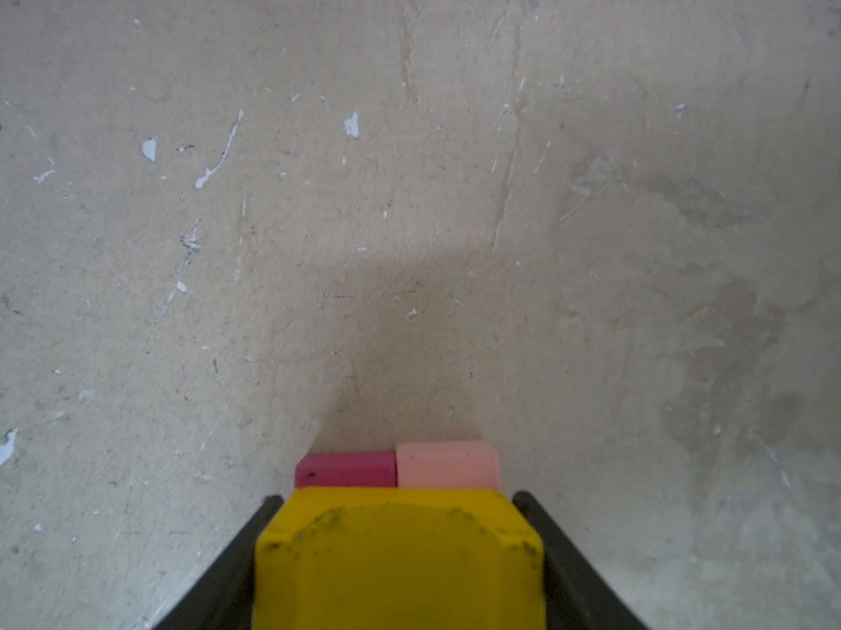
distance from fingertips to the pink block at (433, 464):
1.7 centimetres
